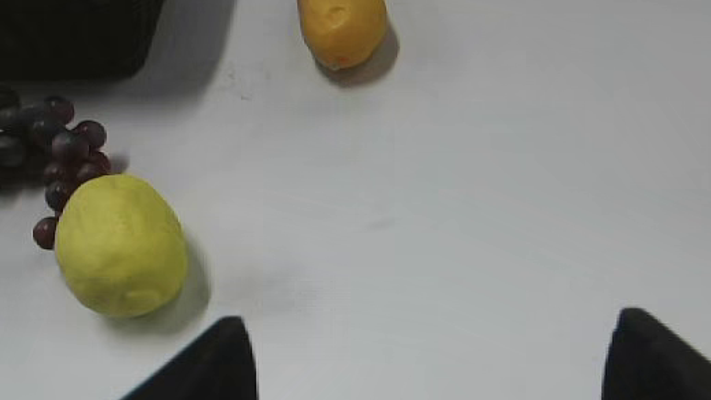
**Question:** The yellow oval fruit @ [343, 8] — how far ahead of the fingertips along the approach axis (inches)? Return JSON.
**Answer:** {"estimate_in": 15.3}

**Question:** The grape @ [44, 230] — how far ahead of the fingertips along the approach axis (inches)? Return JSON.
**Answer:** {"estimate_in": 10.3}

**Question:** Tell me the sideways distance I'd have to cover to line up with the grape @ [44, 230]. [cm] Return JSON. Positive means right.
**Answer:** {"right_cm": -21.9}

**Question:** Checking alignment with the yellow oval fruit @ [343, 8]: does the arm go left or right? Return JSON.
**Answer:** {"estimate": "left"}

